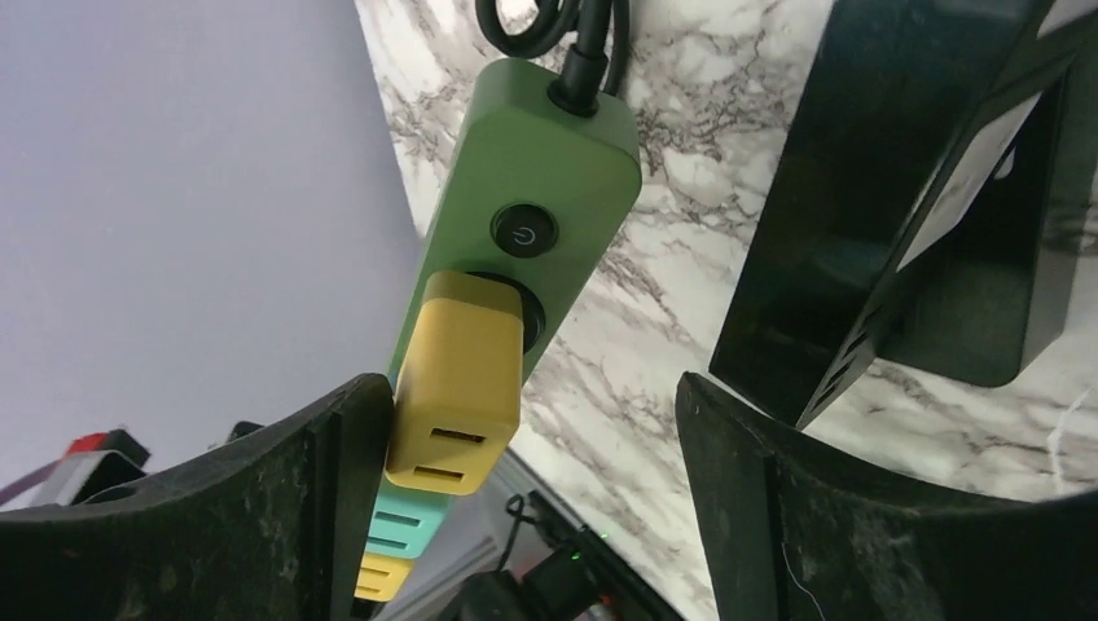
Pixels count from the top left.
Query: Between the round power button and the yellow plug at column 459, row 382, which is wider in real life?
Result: The yellow plug
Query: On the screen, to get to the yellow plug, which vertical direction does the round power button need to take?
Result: Down
